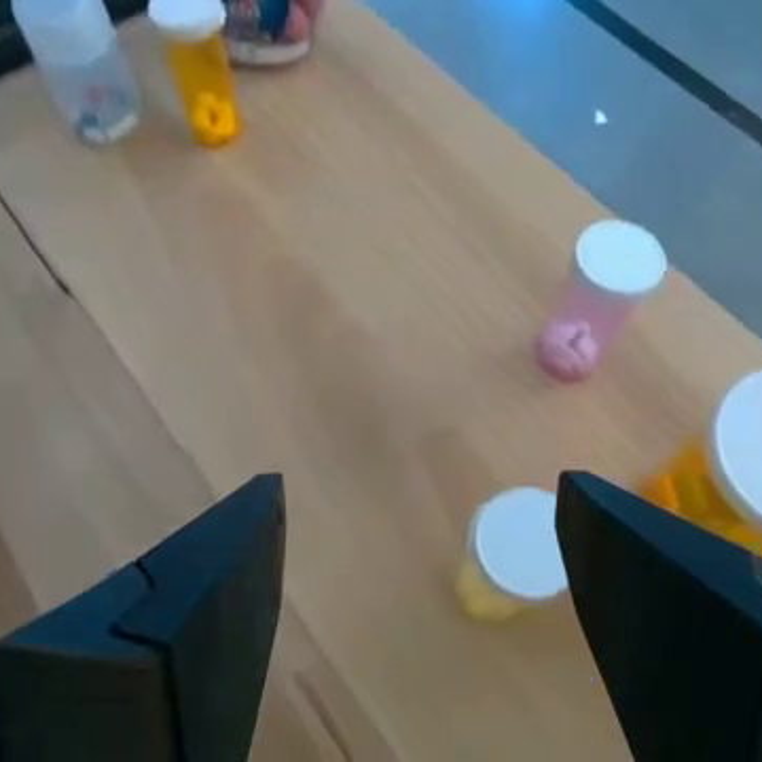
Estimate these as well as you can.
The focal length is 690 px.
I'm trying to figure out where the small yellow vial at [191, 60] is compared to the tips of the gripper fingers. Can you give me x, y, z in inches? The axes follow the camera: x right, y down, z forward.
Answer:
(-3.1, -5.6, 6.1)
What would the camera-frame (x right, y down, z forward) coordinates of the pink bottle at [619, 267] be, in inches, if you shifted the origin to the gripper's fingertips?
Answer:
(2.4, -2.0, 3.5)
